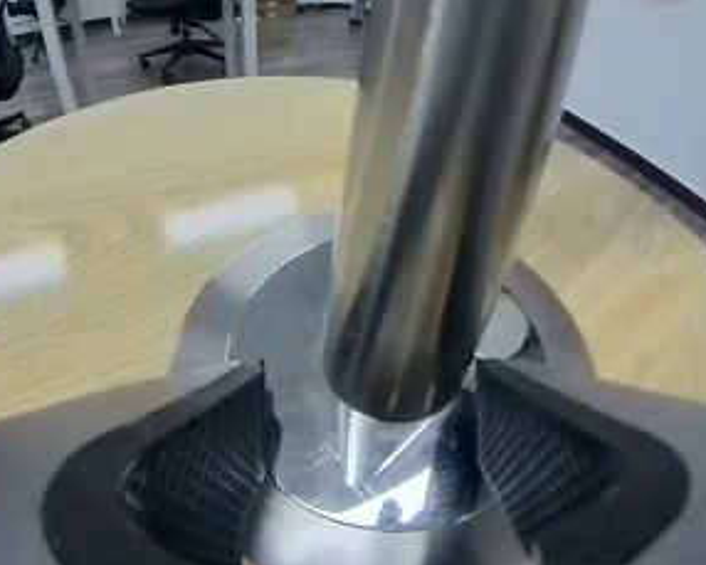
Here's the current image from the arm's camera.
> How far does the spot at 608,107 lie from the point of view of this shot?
The depth is 1.8 meters.
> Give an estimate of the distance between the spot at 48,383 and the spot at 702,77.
It comes to 2.4 meters.
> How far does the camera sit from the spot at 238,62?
It's roughly 2.2 meters from the lens.
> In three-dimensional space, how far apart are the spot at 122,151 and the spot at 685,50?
It comes to 2.4 meters.
